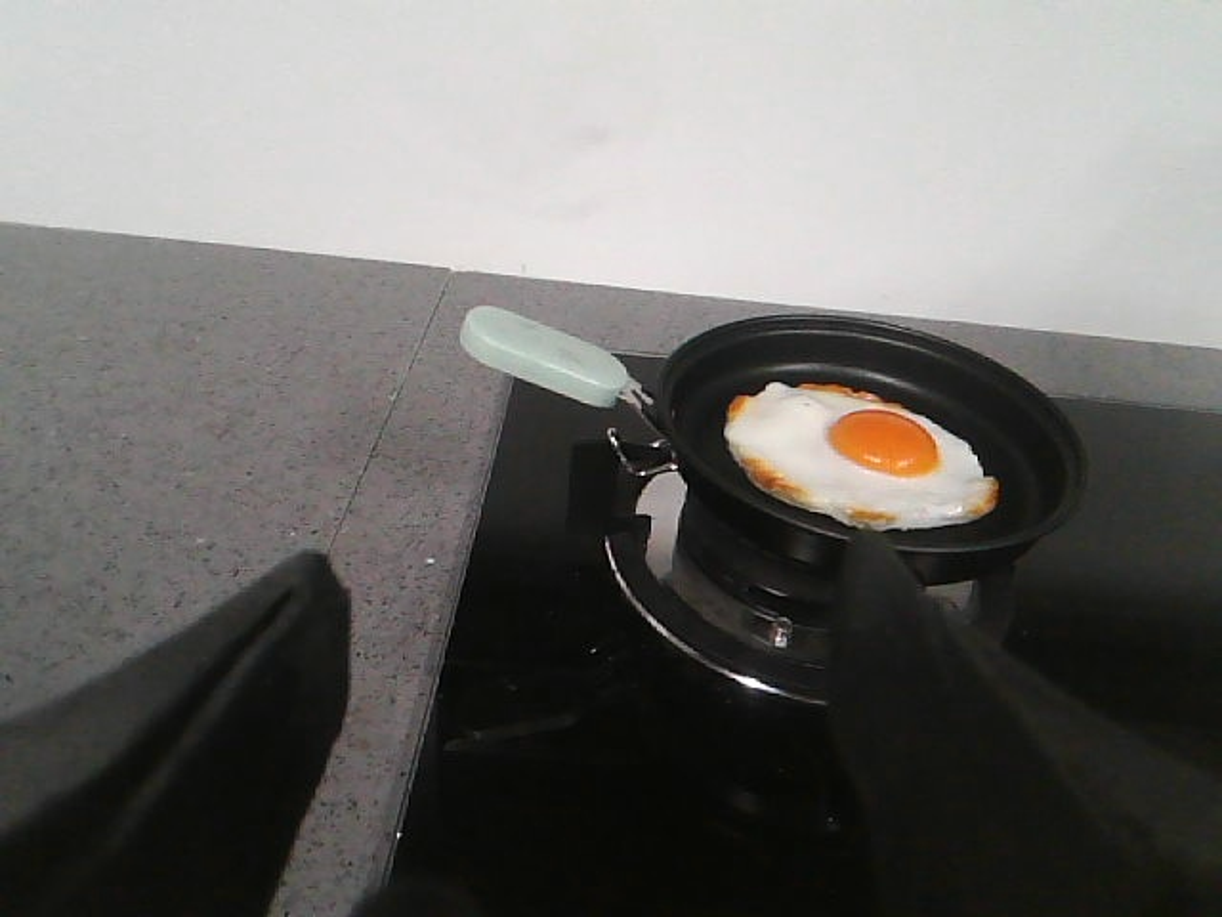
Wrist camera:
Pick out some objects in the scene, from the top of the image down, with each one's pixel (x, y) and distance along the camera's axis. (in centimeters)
black frying pan: [1020, 438], 37.5 cm
fried egg: [862, 459], 36.1 cm

